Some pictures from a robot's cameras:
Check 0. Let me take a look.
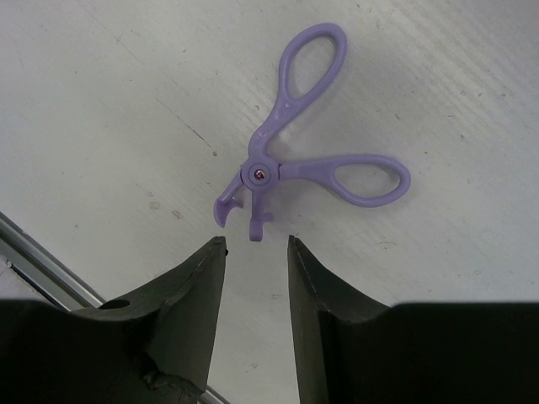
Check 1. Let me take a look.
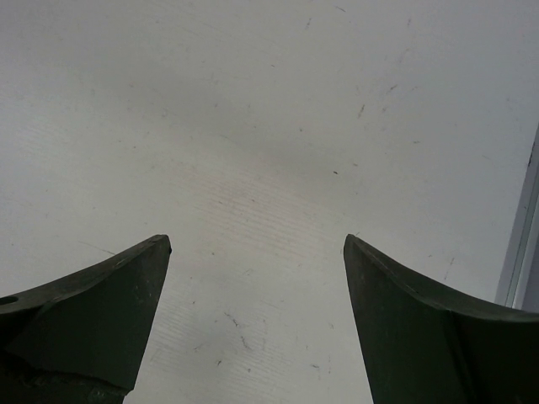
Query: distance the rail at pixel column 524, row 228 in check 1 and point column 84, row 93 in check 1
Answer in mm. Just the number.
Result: 449
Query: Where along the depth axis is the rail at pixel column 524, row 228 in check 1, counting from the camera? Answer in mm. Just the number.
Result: 339
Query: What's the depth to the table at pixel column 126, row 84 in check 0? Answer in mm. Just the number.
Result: 175
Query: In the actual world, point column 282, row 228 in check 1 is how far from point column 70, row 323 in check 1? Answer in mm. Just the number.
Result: 228
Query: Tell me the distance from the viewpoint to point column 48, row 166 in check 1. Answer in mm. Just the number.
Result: 276
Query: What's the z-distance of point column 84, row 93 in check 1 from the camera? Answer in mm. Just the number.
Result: 288
